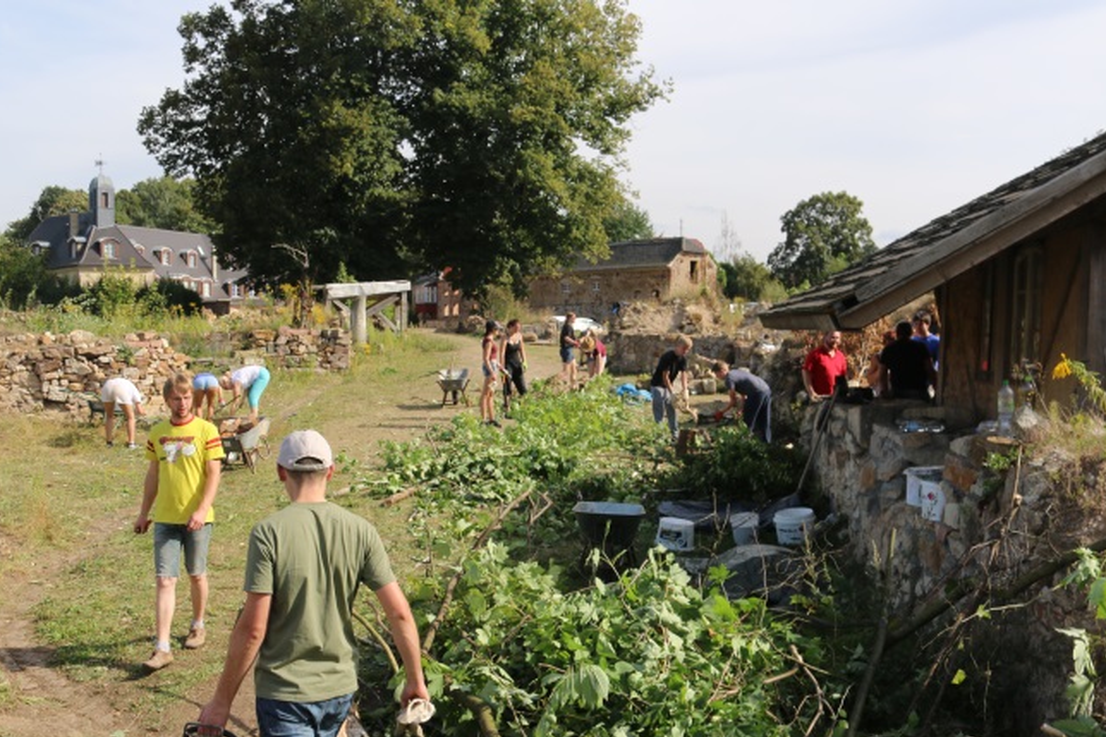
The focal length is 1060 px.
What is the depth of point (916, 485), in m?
6.88
